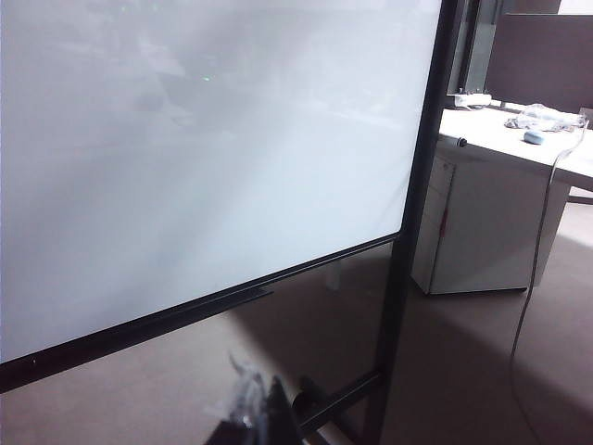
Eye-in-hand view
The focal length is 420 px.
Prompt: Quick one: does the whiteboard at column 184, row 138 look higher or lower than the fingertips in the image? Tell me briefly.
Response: The whiteboard at column 184, row 138 is higher in the image.

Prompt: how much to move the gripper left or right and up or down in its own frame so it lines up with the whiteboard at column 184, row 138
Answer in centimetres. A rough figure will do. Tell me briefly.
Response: Move the gripper 12 cm left and 6 cm down.

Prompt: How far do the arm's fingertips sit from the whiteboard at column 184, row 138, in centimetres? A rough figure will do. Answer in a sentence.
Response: The gap from the gripper tips to the whiteboard at column 184, row 138 is around 39 cm.

